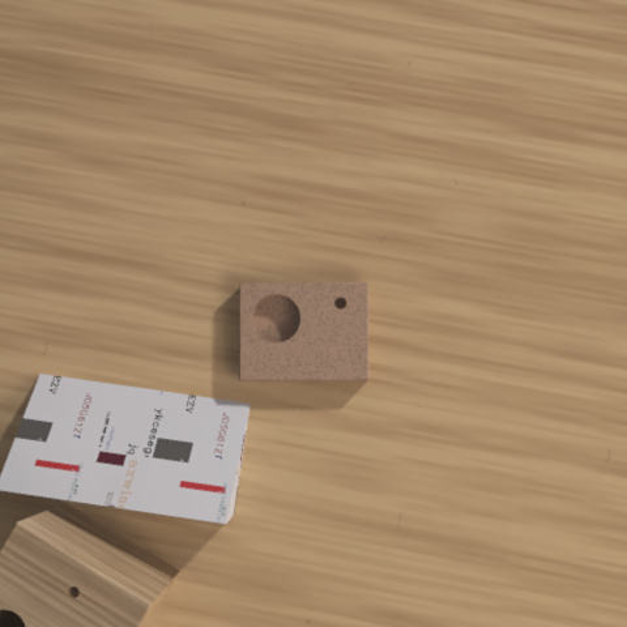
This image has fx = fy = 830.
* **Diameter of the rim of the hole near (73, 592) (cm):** 0.5
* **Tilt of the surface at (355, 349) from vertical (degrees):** 90
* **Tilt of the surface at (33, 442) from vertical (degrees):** 59
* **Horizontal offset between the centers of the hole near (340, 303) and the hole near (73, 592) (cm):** 15.9
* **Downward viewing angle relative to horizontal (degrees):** 84
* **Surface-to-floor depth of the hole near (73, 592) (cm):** 0.4
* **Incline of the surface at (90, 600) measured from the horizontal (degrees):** 0
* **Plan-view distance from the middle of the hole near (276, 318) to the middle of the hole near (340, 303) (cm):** 3.1
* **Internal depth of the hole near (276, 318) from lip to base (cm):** 0.6
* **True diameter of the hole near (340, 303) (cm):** 0.6
